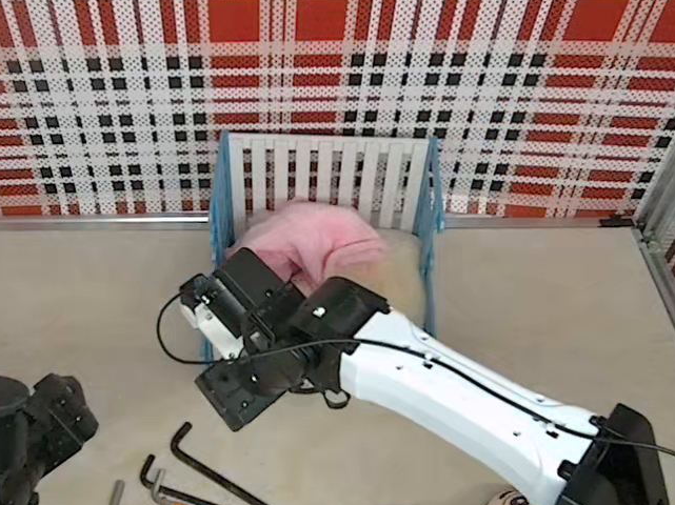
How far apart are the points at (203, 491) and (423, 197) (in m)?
0.505
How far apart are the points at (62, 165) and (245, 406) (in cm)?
63.8
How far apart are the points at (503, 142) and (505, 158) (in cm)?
3.1
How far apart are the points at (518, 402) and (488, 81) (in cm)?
69.9
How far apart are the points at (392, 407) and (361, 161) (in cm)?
54.2
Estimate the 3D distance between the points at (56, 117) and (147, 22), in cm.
21.8
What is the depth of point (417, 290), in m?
1.040
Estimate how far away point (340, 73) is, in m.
1.090
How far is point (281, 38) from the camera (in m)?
1.039
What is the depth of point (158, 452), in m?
0.971
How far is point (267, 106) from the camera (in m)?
1.137
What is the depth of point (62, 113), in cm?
113.5
